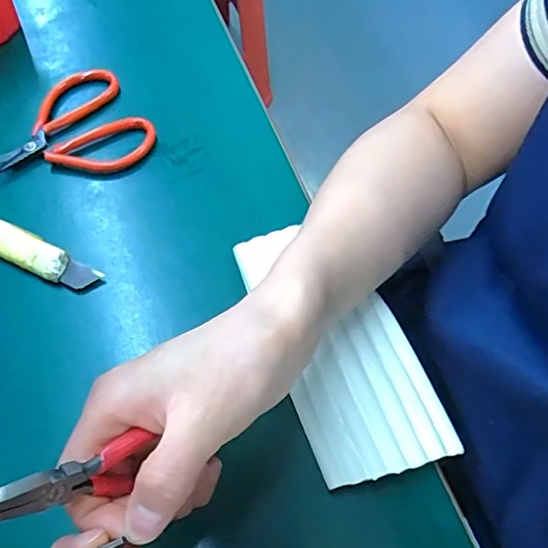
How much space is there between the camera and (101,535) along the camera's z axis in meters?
0.203

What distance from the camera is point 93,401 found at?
221mm

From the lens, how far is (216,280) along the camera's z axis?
0.380 m

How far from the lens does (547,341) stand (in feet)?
0.892

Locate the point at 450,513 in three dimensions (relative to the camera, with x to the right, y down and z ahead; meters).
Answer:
(0.093, 0.131, 0.312)

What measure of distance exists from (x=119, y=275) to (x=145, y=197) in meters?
0.067

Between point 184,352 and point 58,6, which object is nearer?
point 184,352

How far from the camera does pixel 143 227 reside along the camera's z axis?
0.393 m

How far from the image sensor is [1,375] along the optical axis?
0.337 meters

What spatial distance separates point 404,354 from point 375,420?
0.045 meters

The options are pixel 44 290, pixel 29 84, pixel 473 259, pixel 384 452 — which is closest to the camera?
pixel 384 452

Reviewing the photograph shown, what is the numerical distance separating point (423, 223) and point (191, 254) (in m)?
0.153

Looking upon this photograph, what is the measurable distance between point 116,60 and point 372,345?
0.327 m

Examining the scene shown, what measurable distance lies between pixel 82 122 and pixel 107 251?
123 mm

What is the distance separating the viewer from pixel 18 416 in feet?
1.066

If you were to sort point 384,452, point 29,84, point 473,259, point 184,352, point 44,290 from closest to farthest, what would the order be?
point 184,352 → point 384,452 → point 44,290 → point 473,259 → point 29,84

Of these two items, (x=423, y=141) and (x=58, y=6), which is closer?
(x=423, y=141)

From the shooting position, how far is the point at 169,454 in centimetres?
20.6

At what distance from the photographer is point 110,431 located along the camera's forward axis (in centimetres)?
22.0

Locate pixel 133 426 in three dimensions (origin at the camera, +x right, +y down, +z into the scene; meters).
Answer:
(-0.059, 0.063, 0.221)

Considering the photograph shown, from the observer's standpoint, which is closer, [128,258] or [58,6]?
[128,258]

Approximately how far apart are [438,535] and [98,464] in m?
0.195

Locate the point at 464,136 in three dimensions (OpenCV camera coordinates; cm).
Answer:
(11.8, -8.7, 38.8)
